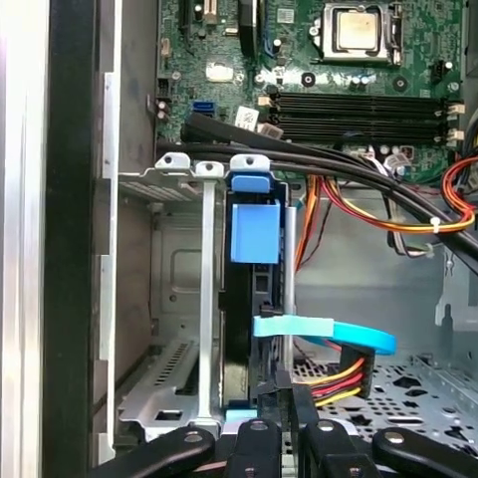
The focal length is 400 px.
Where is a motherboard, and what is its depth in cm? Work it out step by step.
Position in the image: (348, 75)
Edges: (157, 85), (460, 92)
Span in the image = sqrt((460 - 157)^2 + (92 - 85)^2) = 303 px
Real span ≈ 24.1 cm
Depth = focal length * real span / span in the image = 400 * 24.1 / 303 = 31.8 cm
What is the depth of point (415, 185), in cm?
31.2
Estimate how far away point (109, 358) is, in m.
0.17
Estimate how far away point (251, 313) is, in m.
0.18
